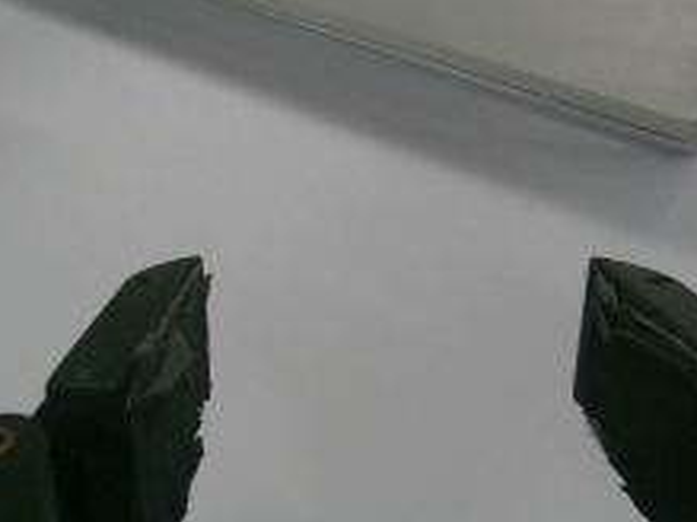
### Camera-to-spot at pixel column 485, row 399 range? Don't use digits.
Twenty-two centimetres

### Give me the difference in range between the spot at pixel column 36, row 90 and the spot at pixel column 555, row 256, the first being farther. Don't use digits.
Nine centimetres

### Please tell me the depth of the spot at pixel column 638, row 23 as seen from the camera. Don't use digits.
Twenty-nine centimetres

